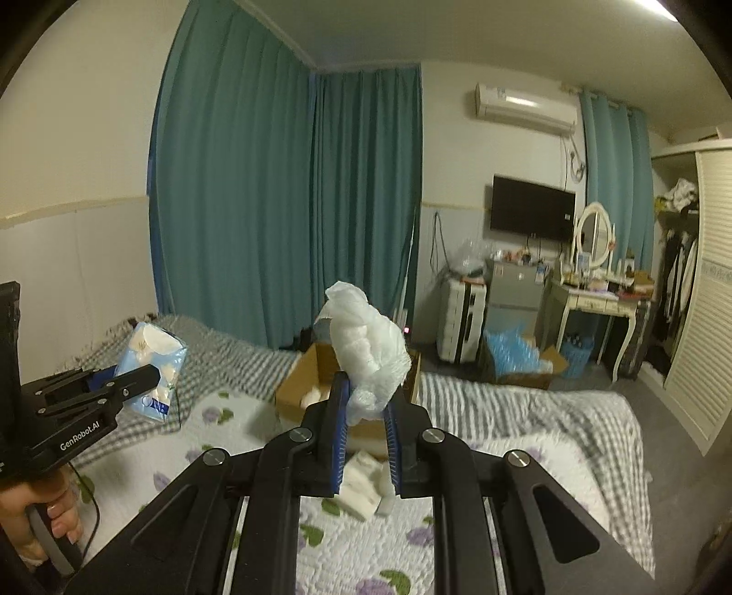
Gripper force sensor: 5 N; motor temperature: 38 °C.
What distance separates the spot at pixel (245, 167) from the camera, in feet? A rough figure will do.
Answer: 5
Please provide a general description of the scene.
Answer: The photo shows a bedroom in which a gripper holds a crumpled, whitish plastic item above a bed with floral bedding. An open box rests on the bed, and a second gripper at the left holds a small package. Long curtains, a wall-mounted screen, a dressing table with a mirror and an open wardrobe are visible in the background.
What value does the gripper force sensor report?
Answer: 5 N
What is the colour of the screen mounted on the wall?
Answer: The screen mounted on the wall is black.
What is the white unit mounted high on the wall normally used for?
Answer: Cooling or heating the room
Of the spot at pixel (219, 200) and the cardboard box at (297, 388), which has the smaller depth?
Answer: cardboard box at (297, 388)
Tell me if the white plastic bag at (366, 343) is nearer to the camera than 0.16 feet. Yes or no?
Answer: no
